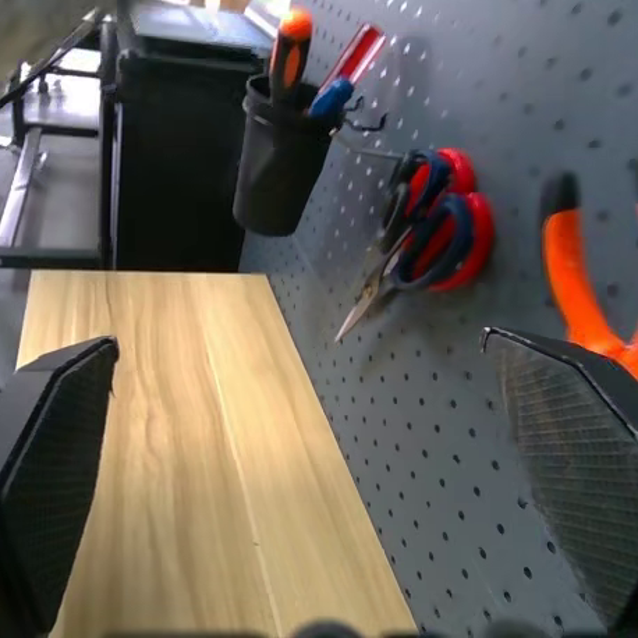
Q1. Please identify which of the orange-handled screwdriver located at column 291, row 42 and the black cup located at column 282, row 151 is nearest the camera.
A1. the orange-handled screwdriver

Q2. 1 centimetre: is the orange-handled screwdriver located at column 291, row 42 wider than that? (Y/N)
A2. Y

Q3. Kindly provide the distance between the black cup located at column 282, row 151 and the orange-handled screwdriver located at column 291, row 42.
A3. ~8.1 centimetres

